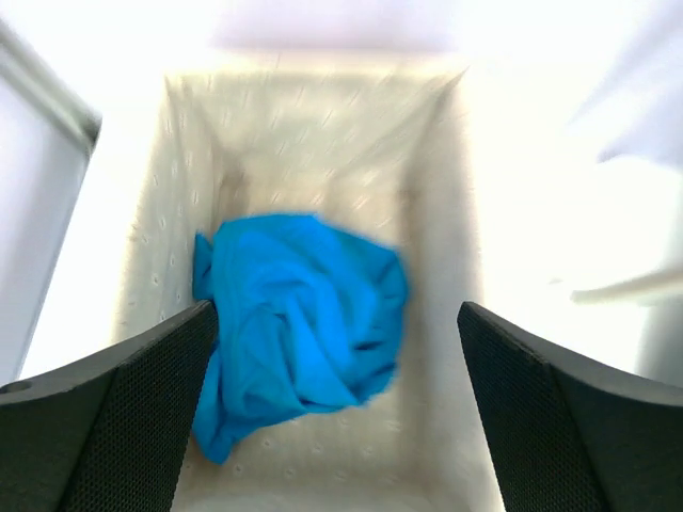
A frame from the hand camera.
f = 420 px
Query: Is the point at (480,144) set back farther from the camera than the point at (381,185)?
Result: no
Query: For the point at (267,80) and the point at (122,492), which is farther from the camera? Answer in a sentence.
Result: My answer is the point at (267,80).
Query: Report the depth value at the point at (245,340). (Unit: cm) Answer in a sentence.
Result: That's 35.5 cm.
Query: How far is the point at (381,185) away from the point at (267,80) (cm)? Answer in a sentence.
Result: They're about 18.2 cm apart.
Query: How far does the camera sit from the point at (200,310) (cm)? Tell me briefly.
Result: About 13.4 cm.
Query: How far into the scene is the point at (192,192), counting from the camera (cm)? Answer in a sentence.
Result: I'd estimate 37.5 cm.
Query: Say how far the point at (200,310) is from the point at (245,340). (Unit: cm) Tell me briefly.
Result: Looks like 23.0 cm.
